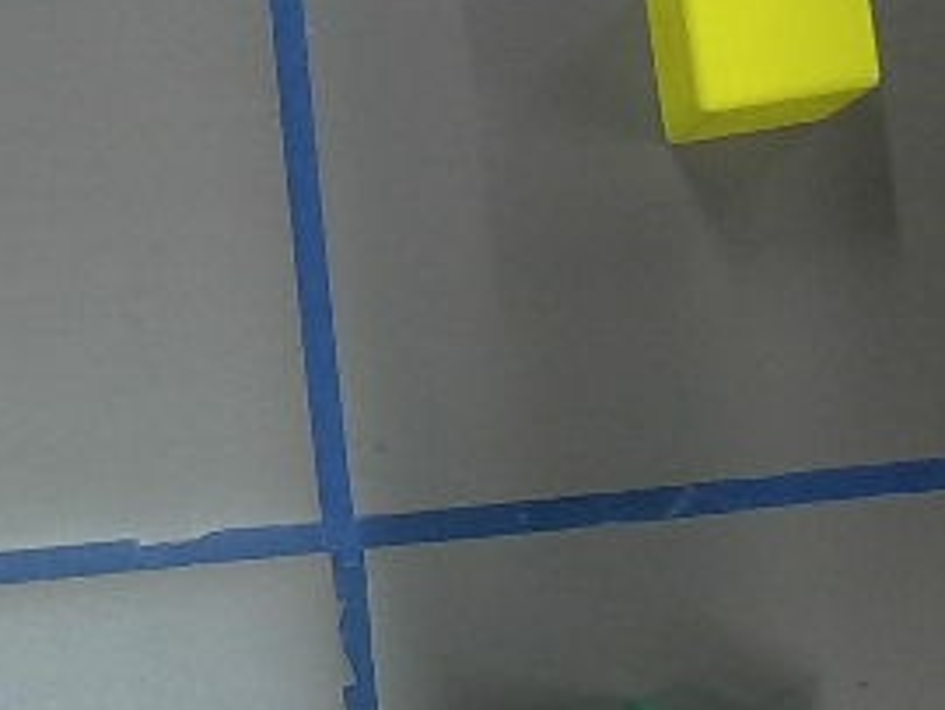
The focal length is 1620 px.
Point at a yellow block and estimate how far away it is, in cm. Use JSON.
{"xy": [757, 1], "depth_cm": 44.2}
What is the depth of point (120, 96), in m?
0.50
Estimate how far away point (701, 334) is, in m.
0.50
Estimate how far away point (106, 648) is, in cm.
50.9
